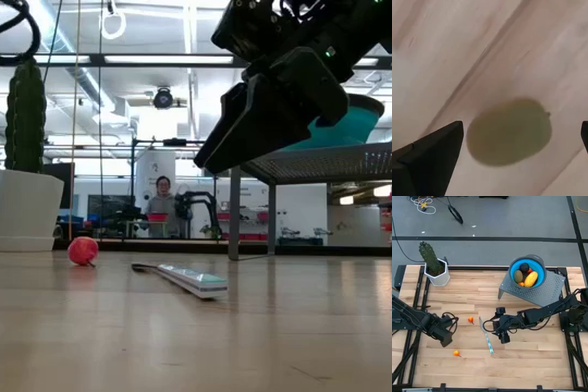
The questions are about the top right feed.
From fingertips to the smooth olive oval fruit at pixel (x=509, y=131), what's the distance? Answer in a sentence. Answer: The gap between the jaw tips and the smooth olive oval fruit at pixel (x=509, y=131) is about 2.8 in.
